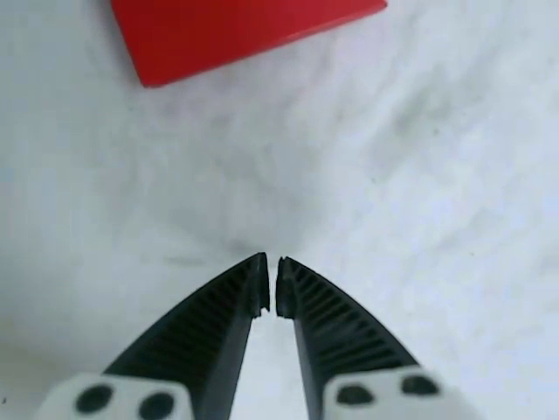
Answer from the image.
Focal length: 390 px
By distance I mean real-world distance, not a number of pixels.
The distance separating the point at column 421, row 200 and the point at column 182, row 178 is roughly 7.5 centimetres.
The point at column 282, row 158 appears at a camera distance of 11.9 centimetres.
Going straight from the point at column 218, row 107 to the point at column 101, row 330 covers 8.4 centimetres.
